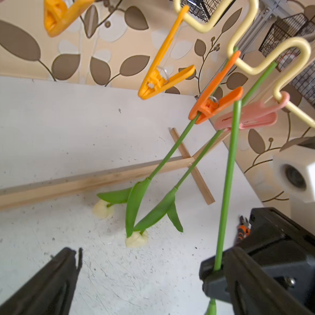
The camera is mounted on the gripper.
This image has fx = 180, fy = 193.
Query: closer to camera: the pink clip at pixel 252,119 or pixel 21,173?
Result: pink clip at pixel 252,119
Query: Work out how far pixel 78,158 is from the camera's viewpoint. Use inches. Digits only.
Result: 16.9
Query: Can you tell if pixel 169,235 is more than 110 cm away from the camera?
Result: no
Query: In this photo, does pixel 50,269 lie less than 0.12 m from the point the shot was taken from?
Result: yes
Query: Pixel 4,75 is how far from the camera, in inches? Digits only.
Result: 18.5
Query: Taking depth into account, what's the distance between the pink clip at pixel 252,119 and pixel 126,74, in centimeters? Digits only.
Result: 56.2
